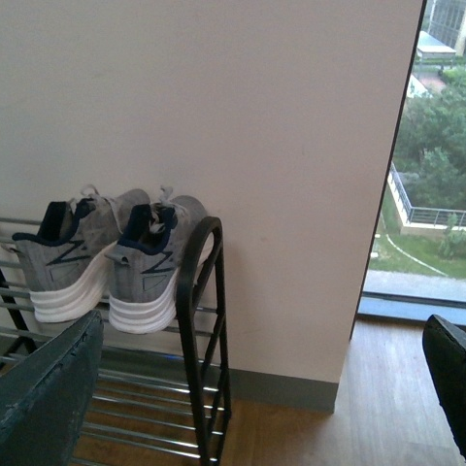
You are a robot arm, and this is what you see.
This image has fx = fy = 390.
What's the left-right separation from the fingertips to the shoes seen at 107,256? 140 mm left
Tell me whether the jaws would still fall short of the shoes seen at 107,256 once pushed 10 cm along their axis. yes
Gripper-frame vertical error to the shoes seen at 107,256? 150 mm down
